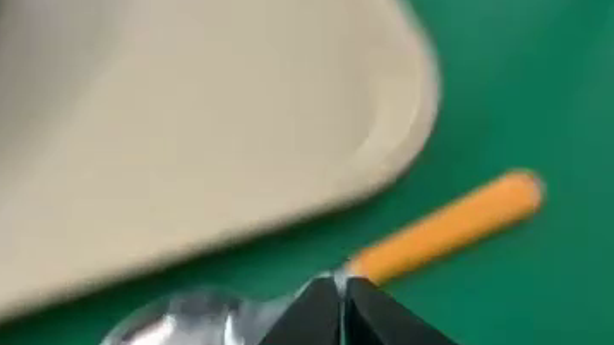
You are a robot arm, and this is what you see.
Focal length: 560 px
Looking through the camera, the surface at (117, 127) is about 0.23 m away.
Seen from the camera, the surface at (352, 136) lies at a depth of 0.24 m.
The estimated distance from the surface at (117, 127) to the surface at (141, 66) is 0.03 m.
